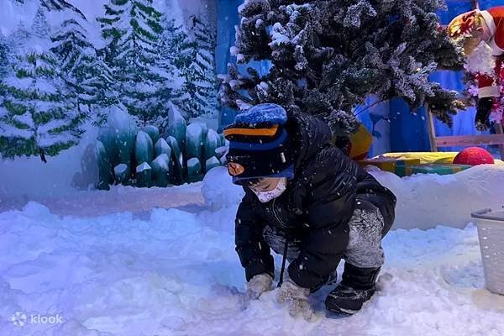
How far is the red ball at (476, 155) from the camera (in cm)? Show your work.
Endpoints: (453, 160), (494, 160)
Physical span ≈ 27.4 cm
Apparent span = 494 - 453 = 41 px
Focal length ≈ 470 px
Depth = focal length · physical span / apparent span = 470 · 27.4 / 41 = 314.1 cm
